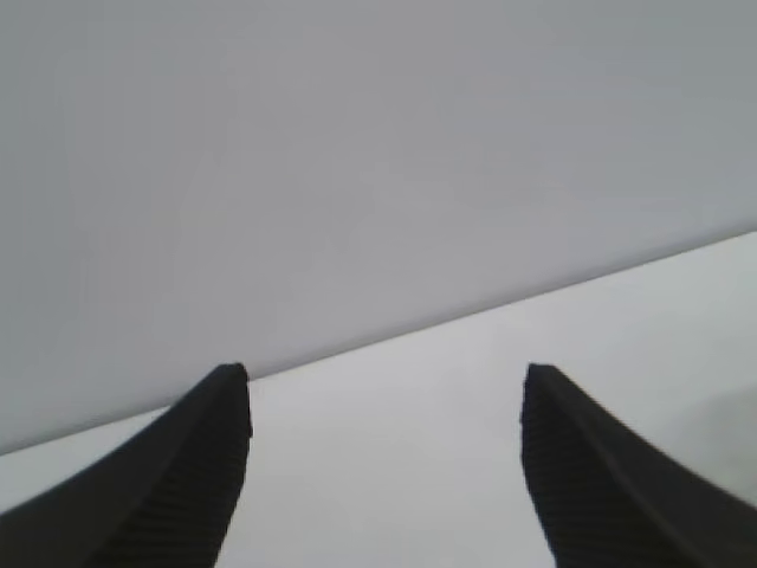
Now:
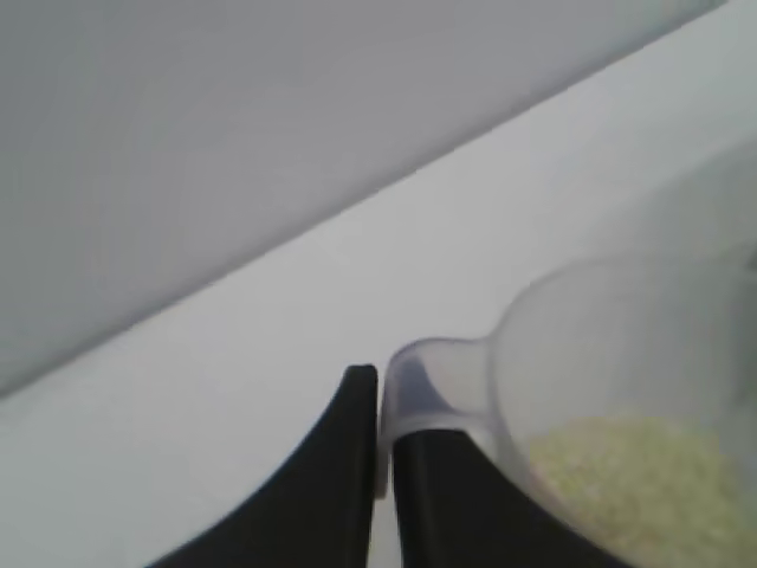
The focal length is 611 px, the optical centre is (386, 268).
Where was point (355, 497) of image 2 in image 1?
on the gripper
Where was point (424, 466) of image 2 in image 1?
on the gripper
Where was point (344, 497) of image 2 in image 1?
on the gripper
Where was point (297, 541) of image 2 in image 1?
on the gripper
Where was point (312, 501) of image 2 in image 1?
on the gripper
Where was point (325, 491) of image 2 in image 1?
on the gripper
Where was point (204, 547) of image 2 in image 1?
on the gripper
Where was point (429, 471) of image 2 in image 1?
on the gripper
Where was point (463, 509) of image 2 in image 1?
on the gripper
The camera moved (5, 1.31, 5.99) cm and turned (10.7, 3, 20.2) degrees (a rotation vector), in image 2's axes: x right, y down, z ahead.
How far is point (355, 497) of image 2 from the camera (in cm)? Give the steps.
Same point in image 1: it moves with the camera, so can't triangulate
Estimated depth: about 7.5 cm
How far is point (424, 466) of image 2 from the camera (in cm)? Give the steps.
Same point in image 1: it moves with the camera, so can't triangulate
Estimated depth: about 8.3 cm
